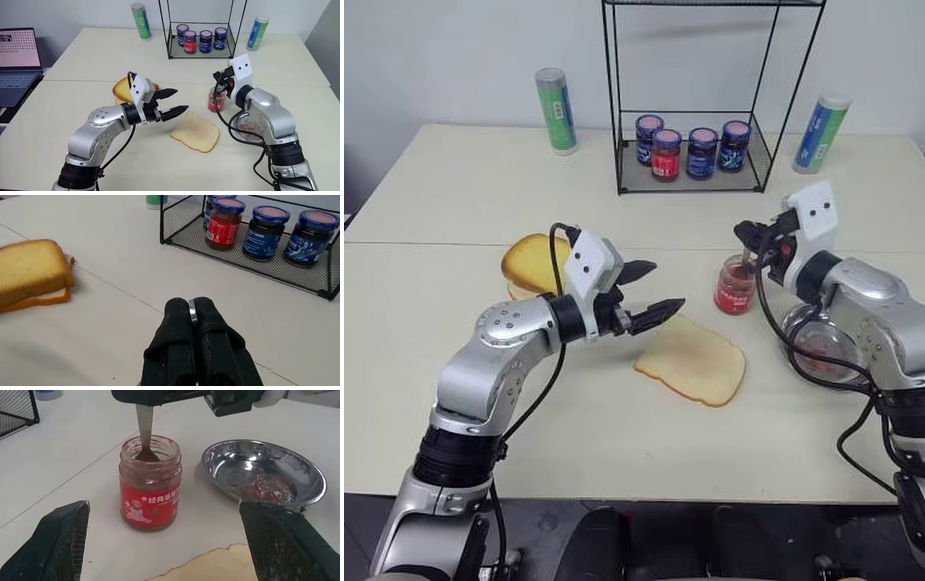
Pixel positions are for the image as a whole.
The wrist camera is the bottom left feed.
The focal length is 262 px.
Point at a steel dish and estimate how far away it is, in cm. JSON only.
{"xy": [265, 468], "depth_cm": 33.5}
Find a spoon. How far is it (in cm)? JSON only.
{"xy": [143, 432], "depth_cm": 22.3}
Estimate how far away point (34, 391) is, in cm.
53.0
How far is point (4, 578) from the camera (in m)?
0.061
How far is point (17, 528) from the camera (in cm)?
25.2
